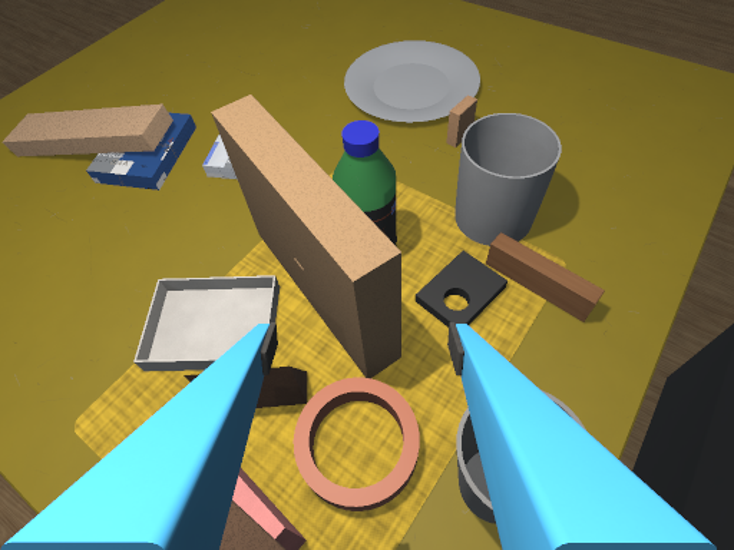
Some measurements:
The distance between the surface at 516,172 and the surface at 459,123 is 0.099 metres.
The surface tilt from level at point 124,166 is 2 deg.
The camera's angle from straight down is 34 deg.
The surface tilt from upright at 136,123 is 81 deg.
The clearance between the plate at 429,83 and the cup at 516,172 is 0.120 metres.
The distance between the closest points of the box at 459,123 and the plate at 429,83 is 0.017 metres.
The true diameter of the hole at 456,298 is 0.025 metres.
